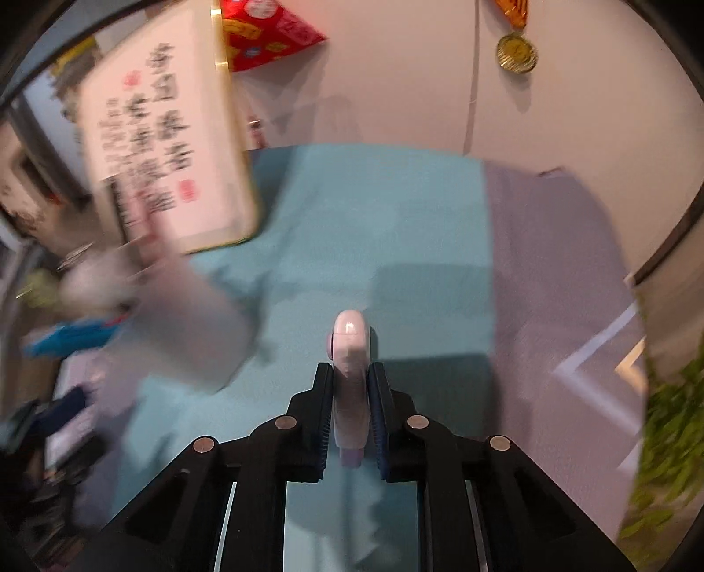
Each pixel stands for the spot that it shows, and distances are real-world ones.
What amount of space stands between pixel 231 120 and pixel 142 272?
0.451 ft

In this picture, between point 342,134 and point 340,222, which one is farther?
point 342,134

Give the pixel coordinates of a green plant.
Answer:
[669, 440]

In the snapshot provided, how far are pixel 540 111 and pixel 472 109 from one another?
4.58 inches

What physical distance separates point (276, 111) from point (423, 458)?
1.900ft

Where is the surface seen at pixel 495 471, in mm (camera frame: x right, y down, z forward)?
(38, 45, 53)

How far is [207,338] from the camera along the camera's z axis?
0.429 feet

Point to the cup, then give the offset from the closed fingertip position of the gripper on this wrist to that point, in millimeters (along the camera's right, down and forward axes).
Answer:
[185, 317], offset (-79, -28, -17)

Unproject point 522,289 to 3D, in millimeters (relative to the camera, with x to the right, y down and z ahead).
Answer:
(122, -7, 163)

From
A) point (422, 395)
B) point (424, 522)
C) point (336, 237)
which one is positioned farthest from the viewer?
point (336, 237)

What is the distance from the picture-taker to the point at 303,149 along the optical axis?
27.8 cm

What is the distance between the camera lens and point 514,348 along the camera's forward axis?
14.7 centimetres

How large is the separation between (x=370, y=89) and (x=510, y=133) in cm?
24.3

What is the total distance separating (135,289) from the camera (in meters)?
0.081

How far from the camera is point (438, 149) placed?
1.369 feet

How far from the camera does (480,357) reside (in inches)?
5.86

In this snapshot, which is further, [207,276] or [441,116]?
[441,116]

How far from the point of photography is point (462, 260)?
0.595ft

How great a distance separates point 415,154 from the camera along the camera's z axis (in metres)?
0.247
